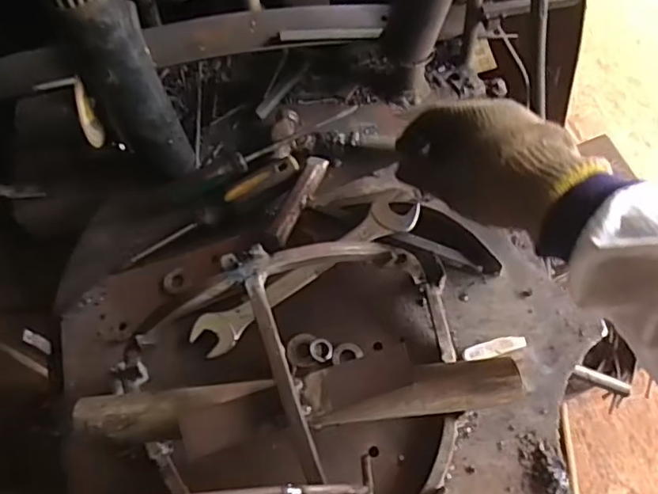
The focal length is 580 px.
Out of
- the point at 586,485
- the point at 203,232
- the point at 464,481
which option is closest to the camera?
the point at 464,481

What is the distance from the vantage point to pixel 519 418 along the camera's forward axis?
0.43m

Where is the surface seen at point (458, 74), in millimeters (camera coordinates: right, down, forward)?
(137, -183, 616)

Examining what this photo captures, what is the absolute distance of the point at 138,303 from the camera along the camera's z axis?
495mm

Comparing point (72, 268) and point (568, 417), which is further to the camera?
point (568, 417)

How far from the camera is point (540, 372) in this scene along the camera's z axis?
442 millimetres

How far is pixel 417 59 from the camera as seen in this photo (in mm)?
552

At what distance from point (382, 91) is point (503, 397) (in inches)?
13.90

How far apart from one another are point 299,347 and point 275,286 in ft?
0.18

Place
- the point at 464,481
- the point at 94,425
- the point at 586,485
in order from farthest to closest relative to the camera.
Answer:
the point at 586,485 > the point at 464,481 > the point at 94,425

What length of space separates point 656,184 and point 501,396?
4.313 ft

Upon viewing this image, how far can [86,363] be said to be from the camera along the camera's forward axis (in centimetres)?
47.0

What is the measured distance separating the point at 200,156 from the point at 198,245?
0.342 ft

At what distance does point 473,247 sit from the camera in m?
0.48

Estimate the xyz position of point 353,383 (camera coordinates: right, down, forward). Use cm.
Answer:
(1.5, 8.4, 35.5)

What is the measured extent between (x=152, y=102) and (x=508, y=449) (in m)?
0.38

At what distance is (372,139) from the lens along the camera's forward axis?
0.54 meters

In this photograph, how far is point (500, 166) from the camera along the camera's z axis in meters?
0.38

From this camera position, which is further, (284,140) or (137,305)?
(284,140)

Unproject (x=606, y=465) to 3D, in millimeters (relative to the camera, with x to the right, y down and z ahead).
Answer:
(550, 433, 1159)

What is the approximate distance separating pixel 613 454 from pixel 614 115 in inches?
32.49

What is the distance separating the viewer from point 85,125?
0.45 meters

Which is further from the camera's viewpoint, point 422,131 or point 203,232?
point 203,232
